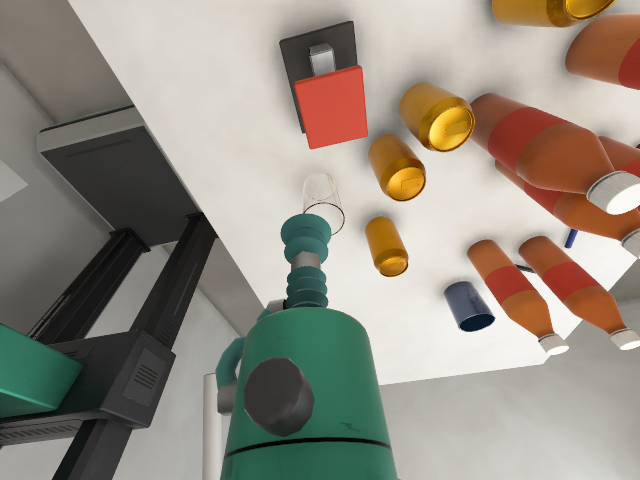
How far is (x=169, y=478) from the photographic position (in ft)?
4.048

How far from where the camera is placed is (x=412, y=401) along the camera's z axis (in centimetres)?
191.3

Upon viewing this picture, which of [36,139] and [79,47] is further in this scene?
[36,139]

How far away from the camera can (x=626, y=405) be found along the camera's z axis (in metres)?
1.652

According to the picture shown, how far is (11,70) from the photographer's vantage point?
905 mm

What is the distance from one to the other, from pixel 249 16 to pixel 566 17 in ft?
1.068

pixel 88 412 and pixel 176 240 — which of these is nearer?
pixel 88 412

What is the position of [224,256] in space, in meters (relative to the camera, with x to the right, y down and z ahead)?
(-0.587, 0.101, 1.561)

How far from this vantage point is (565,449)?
156.7 cm

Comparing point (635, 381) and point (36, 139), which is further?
point (635, 381)

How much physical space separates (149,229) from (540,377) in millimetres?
2676

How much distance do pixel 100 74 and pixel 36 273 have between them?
0.740m

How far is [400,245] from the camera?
44.4 cm

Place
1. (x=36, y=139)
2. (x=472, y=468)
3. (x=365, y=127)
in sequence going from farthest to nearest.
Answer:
(x=472, y=468) > (x=36, y=139) > (x=365, y=127)

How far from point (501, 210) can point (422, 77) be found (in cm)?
32.6

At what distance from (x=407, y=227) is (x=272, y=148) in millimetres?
315

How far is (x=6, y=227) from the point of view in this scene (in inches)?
32.13

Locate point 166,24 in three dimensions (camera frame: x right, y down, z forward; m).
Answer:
(-0.185, -0.260, 0.307)

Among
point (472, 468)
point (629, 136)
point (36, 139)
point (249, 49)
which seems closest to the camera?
point (249, 49)

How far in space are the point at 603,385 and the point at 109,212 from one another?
309.7cm

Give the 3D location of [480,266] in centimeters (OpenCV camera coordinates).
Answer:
(34.4, 5.7, 54.5)

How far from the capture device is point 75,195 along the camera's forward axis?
1050 mm

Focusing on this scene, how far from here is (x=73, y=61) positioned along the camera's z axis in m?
0.897
